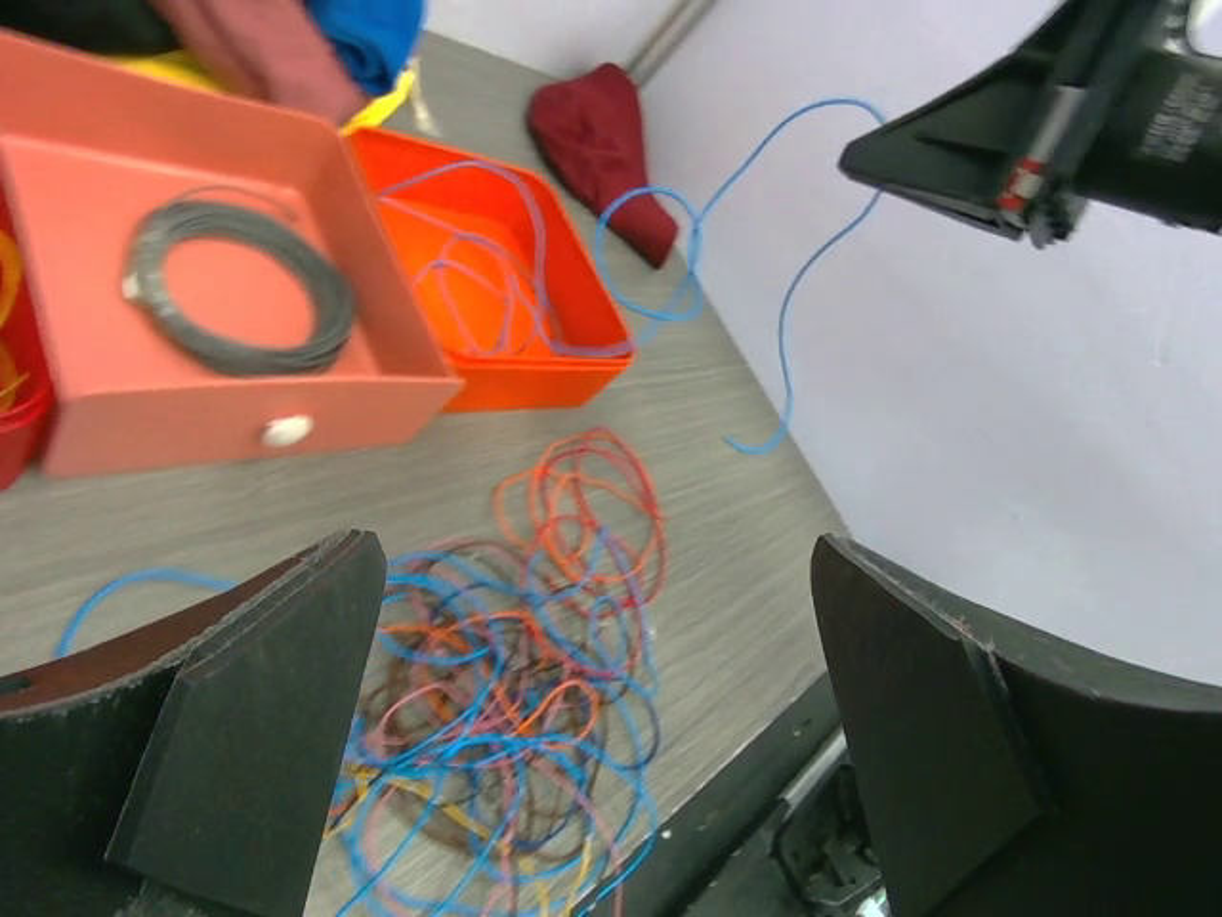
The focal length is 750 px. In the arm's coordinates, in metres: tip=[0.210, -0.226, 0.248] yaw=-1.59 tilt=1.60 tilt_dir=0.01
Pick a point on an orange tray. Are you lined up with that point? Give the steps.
Orange tray: at (104, 142)
Going straight down, the gripper lands at: (214, 829)
Offset right in the picture ≈ -0.170 m
Offset up in the picture ≈ 0.306 m
Picture right, in the arm's axes = (cos(yaw), sin(yaw)) = (cos(-1.59), sin(-1.59)) = (-0.019, -1.000)
Picture up, in the arm's axes = (-sin(yaw), cos(yaw)) = (1.000, -0.019)
Move = offset right × picture right + offset up × picture up = -0.170 × (-0.019, -1.000) + 0.306 × (1.000, -0.019) = (0.309, 0.164) m
Goal = tip + move = (0.210, -0.226) + (0.309, 0.164) = (0.519, -0.062) m
Distance to move = √(0.309² + 0.164²) = 0.350 m
Lined up (within 0.02 m)? 0.350 ≥ 0.02, so no
